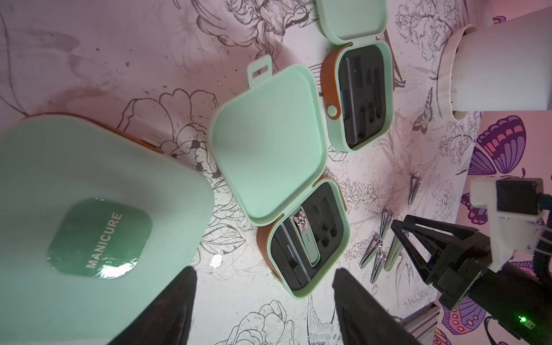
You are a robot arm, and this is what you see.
(1) i need the depth for the point at <275, 86>
Answer in millimeters.
Solution: It's about 153 mm away.
(2) Which has the larger depth value, the point at <307, 221> or the point at <410, 185>?
Solution: I think the point at <410, 185>.
(3) Who is nearer to the camera, the point at <283, 210> or the point at <481, 313>?
Solution: Looks like the point at <283, 210>.
(4) From where the camera stands, is the point at <241, 55> or the point at <83, 273> closer?
Solution: I'd say the point at <83, 273>.
(5) How far is the point at <241, 55> from the point at <283, 210>? Answer in millimeters.
Solution: I get 130 mm.
(6) How far off is the point at <481, 313> from the point at <83, 273>? Answer in millimeters.
Solution: The distance is about 840 mm.
